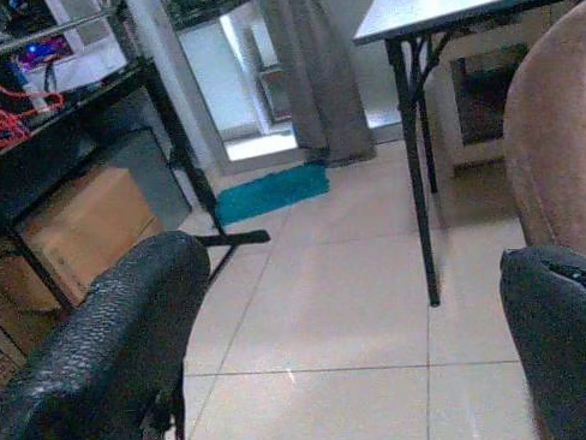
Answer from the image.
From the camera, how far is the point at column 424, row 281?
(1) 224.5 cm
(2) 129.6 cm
2
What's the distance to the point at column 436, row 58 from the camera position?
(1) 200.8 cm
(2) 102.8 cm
2
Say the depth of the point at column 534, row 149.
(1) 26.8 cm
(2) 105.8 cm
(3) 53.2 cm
3
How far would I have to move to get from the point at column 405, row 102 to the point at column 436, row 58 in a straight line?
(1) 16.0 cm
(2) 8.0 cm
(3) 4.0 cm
1
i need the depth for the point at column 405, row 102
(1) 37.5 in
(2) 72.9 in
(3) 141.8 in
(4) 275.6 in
1
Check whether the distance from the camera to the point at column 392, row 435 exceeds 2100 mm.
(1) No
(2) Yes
1
